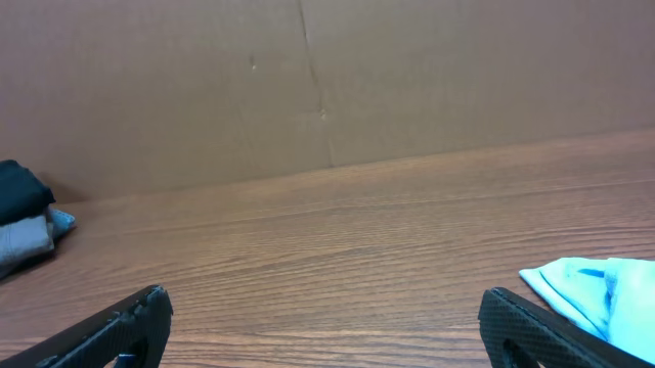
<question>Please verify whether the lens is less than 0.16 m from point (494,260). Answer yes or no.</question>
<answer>no</answer>
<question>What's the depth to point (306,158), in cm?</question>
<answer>Roughly 64.5 cm from the viewpoint.</answer>
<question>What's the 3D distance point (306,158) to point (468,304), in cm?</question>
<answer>Estimated: 41.3 cm.</answer>
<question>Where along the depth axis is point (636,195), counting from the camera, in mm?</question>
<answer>About 387 mm from the camera.</answer>
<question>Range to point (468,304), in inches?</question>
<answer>11.9 in, roughly.</answer>
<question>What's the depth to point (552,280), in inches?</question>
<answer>11.4 in, roughly.</answer>
